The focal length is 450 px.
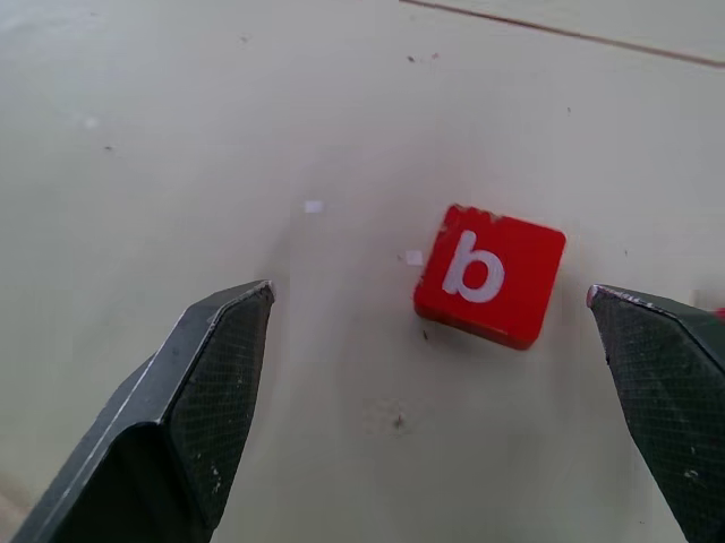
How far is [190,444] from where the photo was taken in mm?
62

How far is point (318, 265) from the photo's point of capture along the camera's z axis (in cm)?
12.5

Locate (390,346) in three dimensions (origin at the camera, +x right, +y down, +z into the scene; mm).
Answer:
(8, 19, 113)

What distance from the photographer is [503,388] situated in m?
0.106

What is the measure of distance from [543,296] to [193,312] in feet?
0.248

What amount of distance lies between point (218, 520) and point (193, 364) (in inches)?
1.04

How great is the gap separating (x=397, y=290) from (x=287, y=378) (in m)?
0.037

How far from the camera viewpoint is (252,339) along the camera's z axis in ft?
0.287

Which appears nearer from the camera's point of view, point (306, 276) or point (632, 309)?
point (632, 309)

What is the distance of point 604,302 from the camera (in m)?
0.096

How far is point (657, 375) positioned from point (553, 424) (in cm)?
2.9

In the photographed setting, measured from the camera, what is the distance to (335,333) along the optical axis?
0.115m

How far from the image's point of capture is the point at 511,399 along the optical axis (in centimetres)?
10.4

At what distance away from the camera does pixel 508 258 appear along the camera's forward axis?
108mm

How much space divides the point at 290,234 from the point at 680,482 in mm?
103

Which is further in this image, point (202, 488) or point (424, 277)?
point (424, 277)

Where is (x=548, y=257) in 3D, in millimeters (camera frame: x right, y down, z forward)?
(46, -3, 107)

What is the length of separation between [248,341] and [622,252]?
101mm

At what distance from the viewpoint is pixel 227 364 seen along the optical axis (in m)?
0.075

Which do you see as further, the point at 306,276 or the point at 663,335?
the point at 306,276

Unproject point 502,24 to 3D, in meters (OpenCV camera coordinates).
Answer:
(0.058, -0.099, 0.177)
